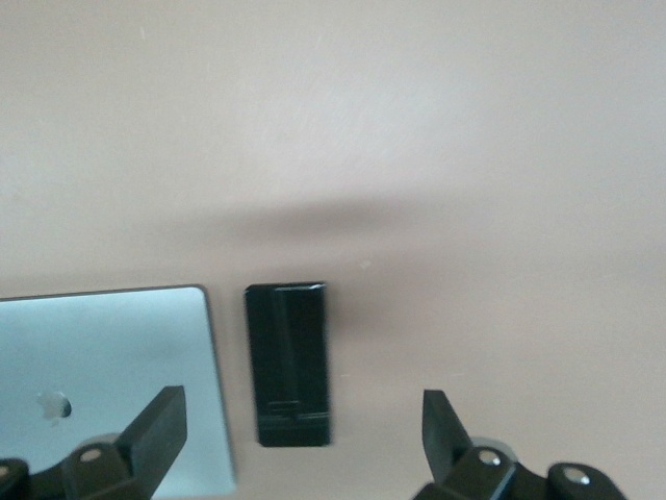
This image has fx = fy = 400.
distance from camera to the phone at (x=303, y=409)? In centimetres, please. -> 37.0
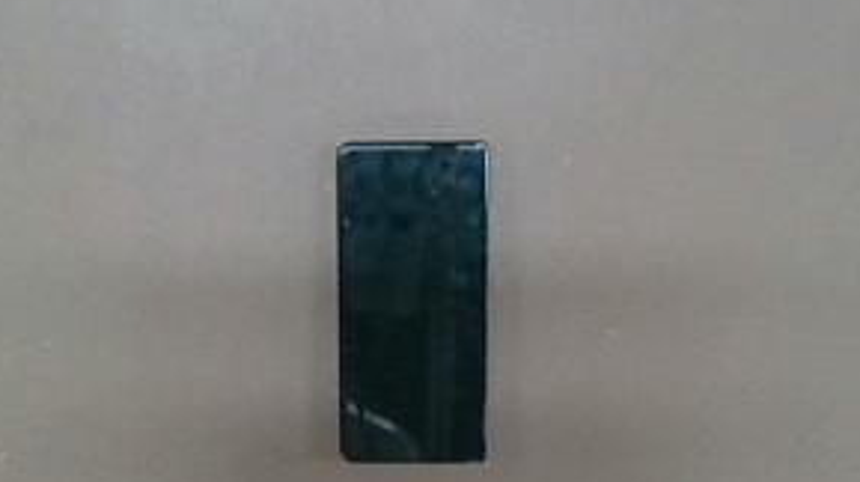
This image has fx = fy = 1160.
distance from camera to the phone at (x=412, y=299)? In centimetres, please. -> 55.4
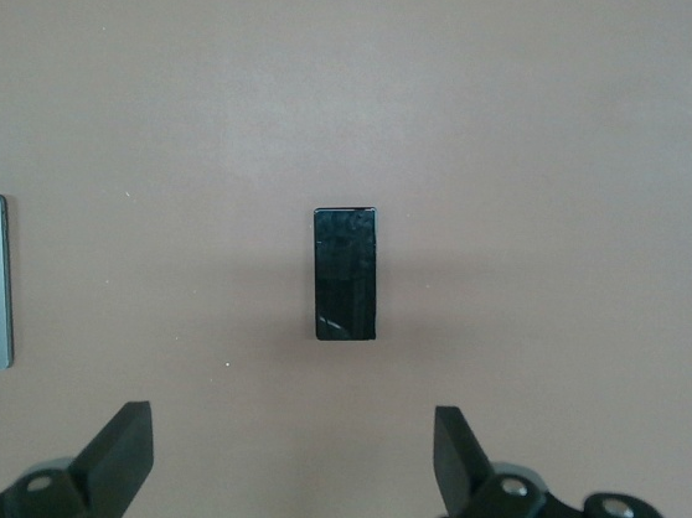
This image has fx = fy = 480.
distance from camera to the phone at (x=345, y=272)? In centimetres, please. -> 56.1
